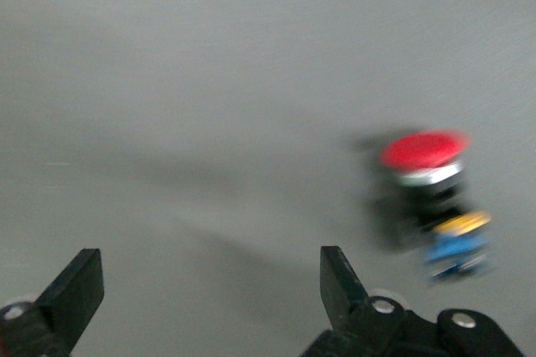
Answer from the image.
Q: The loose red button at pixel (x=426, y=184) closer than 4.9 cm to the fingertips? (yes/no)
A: No
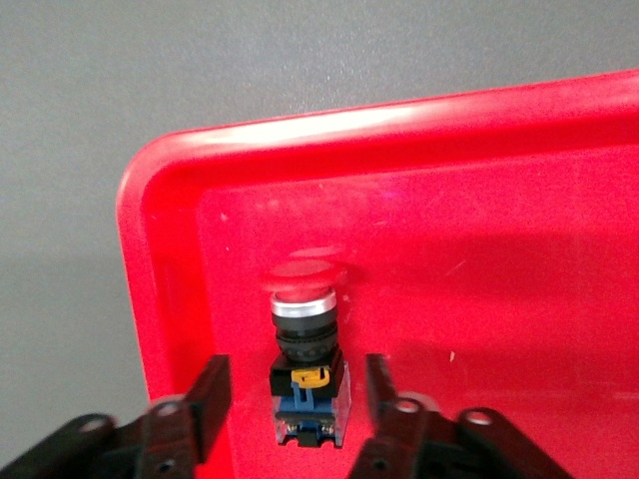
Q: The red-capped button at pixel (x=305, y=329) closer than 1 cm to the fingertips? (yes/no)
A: No
